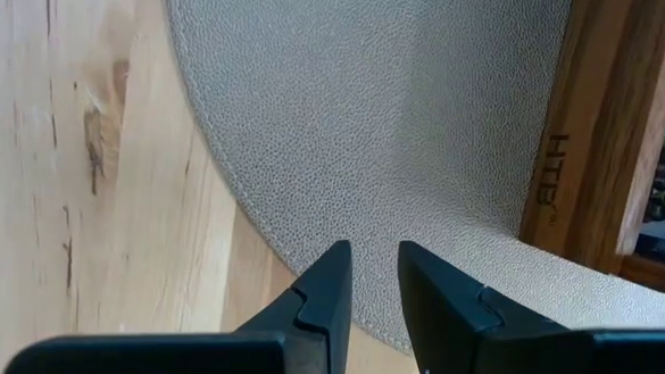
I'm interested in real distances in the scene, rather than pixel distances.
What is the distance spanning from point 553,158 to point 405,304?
10.1 centimetres

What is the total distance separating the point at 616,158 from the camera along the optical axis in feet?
0.405

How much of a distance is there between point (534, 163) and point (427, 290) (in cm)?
11.2

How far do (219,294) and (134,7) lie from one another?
109mm

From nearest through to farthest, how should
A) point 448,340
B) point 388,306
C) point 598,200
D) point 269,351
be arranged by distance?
1. point 269,351
2. point 448,340
3. point 598,200
4. point 388,306

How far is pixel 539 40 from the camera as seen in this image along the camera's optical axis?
0.155m

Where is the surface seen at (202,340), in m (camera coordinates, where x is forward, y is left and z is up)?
(0.035, 0.012, -0.014)

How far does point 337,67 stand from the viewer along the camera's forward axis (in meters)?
0.144

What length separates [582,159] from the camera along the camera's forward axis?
137 mm

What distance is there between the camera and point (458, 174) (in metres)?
0.155

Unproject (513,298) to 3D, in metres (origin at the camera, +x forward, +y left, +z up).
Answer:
(0.163, -0.082, -0.051)

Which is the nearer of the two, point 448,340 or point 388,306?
point 448,340

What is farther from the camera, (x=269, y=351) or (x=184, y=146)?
(x=184, y=146)

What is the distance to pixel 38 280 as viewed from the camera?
0.134 m

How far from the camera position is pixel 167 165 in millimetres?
138

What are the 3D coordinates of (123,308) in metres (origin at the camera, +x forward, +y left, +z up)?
(0.140, 0.079, -0.046)

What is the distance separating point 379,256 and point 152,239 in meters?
0.088

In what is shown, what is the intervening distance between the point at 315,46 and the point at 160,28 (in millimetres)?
56

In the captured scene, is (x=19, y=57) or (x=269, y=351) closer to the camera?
(x=269, y=351)

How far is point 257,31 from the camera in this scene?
13.8 cm

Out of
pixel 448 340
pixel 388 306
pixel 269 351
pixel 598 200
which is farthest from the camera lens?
pixel 388 306

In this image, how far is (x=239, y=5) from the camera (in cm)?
13.6

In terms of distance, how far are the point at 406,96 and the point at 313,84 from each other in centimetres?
3.8
